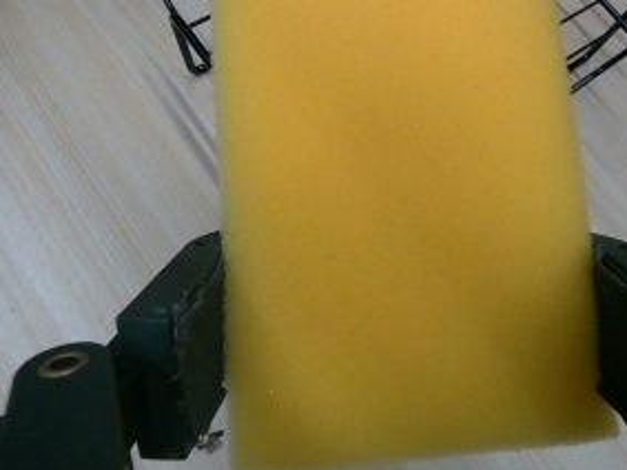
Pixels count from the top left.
the surface at x=131, y=331 camera depth (centimeters): 6.9
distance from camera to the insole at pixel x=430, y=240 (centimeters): Not in frame.
sponge in frame: Yes.
camera depth of the surface at x=235, y=338 (centimeters): 8.6
